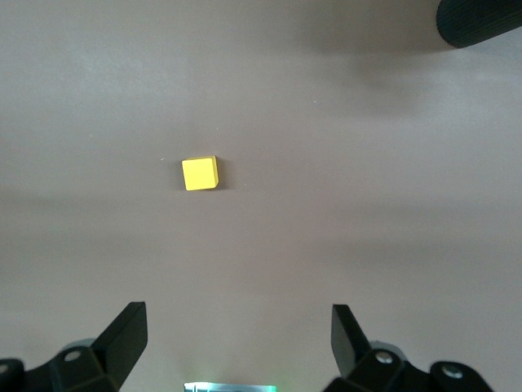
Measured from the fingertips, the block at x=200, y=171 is 374 millimeters away.
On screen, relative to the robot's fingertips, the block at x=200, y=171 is higher.
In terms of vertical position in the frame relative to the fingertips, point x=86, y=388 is further down.
